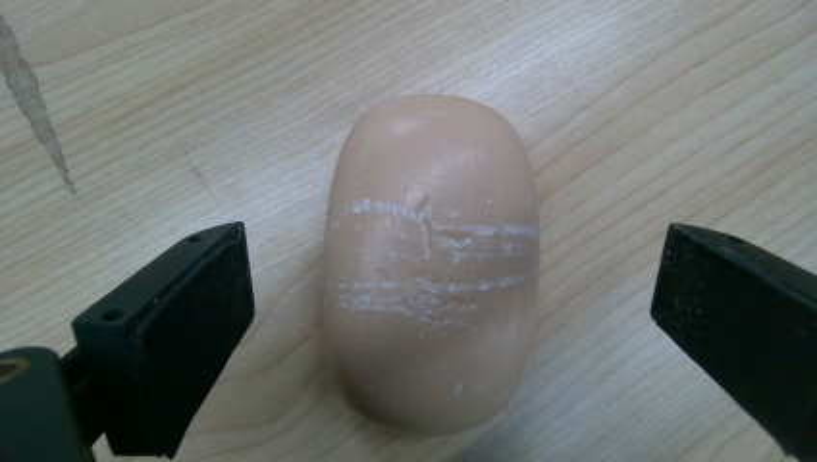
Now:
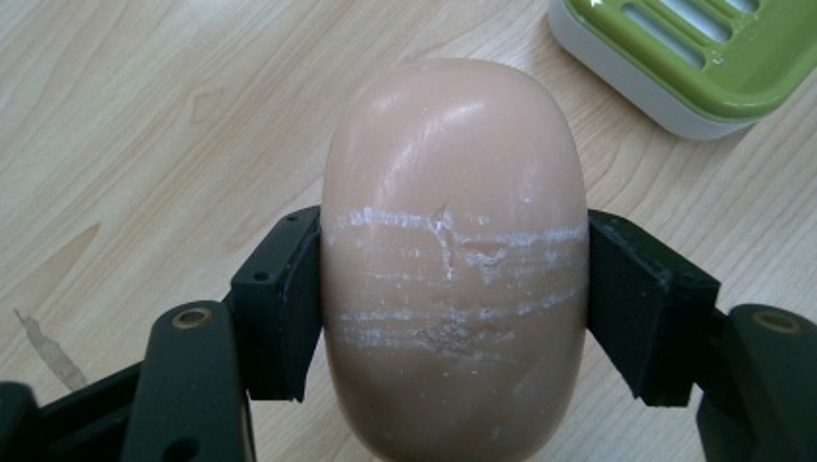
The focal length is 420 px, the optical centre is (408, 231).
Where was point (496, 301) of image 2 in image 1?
moved
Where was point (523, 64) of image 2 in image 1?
out of view
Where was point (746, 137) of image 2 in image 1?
out of view
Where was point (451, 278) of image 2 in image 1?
moved
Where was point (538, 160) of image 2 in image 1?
moved
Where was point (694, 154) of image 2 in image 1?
out of view
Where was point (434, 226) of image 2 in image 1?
moved
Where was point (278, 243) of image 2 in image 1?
on the gripper
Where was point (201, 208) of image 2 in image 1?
out of view
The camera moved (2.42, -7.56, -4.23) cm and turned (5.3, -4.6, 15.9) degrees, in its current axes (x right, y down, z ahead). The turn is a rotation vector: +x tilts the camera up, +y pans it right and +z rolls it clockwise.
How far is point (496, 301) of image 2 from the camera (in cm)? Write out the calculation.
In image 1: it moved, so can't triangulate
Estimated depth: about 7.5 cm
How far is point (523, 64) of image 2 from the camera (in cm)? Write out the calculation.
In image 1: out of view, so can't triangulate
Estimated depth: about 18.8 cm
